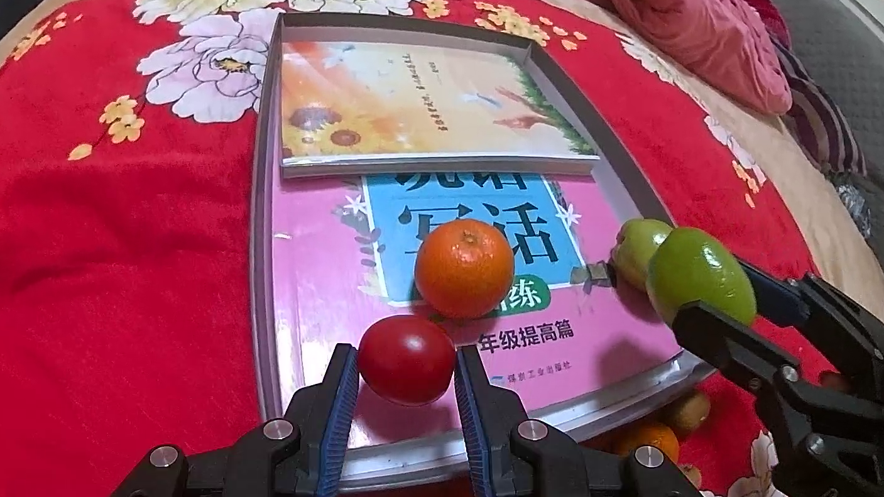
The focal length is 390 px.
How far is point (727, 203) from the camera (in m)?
0.272
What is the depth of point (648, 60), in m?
0.391
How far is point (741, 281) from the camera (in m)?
0.105
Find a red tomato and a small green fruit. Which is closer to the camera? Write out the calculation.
Red tomato: pixel (405, 354), depth: about 10.9 cm
Small green fruit: pixel (639, 235), depth: about 18.1 cm
Comparison: 10.9 < 18.1
Closer to the camera: red tomato
